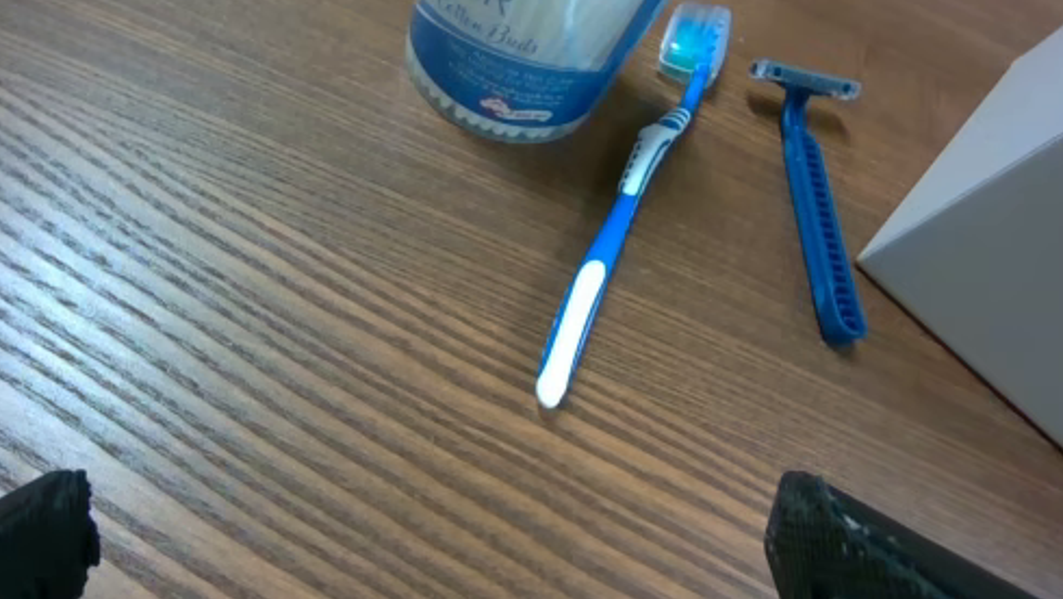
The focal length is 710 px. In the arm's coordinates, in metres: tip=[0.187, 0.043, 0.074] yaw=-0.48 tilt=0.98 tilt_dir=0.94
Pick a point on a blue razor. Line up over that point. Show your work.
Blue razor: at (803, 83)
Where the gripper would land: (350, 568)
Gap right in the picture ≈ 0.162 m
Gap up in the picture ≈ 0.176 m
Picture right, in the arm's axes = (cos(yaw), sin(yaw)) = (cos(-0.48), sin(-0.48)) = (0.887, -0.462)
Picture up, in the arm's axes = (-sin(yaw), cos(yaw)) = (0.462, 0.887)
Move = gap right × picture right + gap up × picture up = 0.162 × (0.887, -0.462) + 0.176 × (0.462, 0.887) = (0.225, 0.081) m
Goal = tip + move = (0.187, 0.043) + (0.225, 0.081) = (0.412, 0.124) m
Length of the move = √(0.225² + 0.081²) = 0.239 m
Lined up before the move (within 0.02 m)? 0.239 ≥ 0.02, so no
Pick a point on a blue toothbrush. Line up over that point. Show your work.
Blue toothbrush: at (697, 31)
Where the gripper would land: (350, 568)
Gap right in the picture ≈ 0.124 m
Gap up in the picture ≈ 0.201 m
Picture right, in the arm's axes = (cos(yaw), sin(yaw)) = (cos(-0.48), sin(-0.48)) = (0.887, -0.462)
Picture up, in the arm's axes = (-sin(yaw), cos(yaw)) = (0.462, 0.887)
Move = gap right × picture right + gap up × picture up = 0.124 × (0.887, -0.462) + 0.201 × (0.462, 0.887) = (0.203, 0.121) m
Goal = tip + move = (0.187, 0.043) + (0.203, 0.121) = (0.390, 0.164) m
Length of the move = √(0.203² + 0.121²) = 0.236 m
Lined up before the move (within 0.02 m)? 0.236 ≥ 0.02, so no
